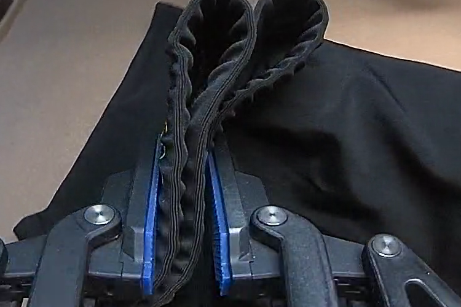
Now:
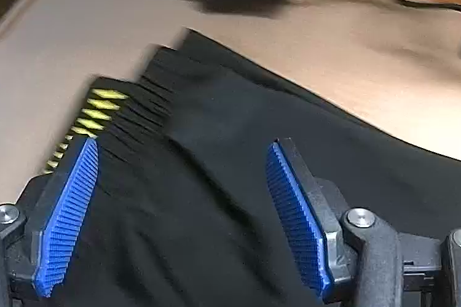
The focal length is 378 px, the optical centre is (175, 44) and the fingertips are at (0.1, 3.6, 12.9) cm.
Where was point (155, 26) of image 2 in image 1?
[136, 5]
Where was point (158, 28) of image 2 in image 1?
[139, 7]
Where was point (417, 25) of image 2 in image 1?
out of view
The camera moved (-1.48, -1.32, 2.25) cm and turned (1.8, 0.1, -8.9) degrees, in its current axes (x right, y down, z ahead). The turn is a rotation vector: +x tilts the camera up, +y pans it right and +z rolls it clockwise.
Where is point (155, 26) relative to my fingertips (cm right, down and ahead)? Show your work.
Match in image 1: (136, 5)
Lens distortion: too large to triangulate
Estimated depth ≈ 29.5 cm
Right of the camera = (x − centre x) × depth ÷ focal length = (155 − 175) × 29.5 ÷ 378 = -1.6 cm
Down from the camera = (y − centre y) × depth ÷ focal length = (26 − 44) × 29.5 ÷ 378 = -1.4 cm
From the fingertips = (right, down, depth) − fingertips = (-1.6, -1.4, 29.5) − (0.1, 3.6, 12.9) = (-1.7, -5.0, 16.6) cm
Would the fingertips close on that exact spot? no
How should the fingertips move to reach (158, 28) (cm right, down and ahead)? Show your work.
Match in image 1: (139, 7)
Lens distortion: too large to triangulate
Estimated depth ≈ 29.2 cm
Right of the camera = (x − centre x) × depth ÷ focal length = (158 − 175) × 29.2 ÷ 378 = -1.3 cm
Down from the camera = (y − centre y) × depth ÷ focal length = (28 − 44) × 29.2 ÷ 378 = -1.2 cm
From the fingertips = (right, down, depth) − fingertips = (-1.3, -1.2, 29.2) − (0.1, 3.6, 12.9) = (-1.4, -4.8, 16.3) cm
Would the fingertips close on that exact spot? no
